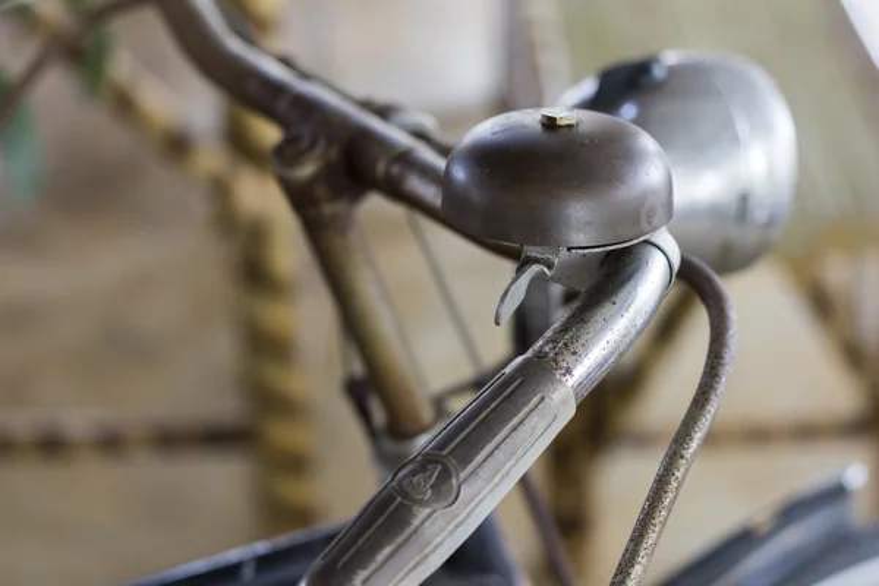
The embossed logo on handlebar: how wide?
Looks like 17 millimetres.
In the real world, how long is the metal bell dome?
It comes to about 60 millimetres.
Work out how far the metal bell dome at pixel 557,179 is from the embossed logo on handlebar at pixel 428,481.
It comes to 88 millimetres.
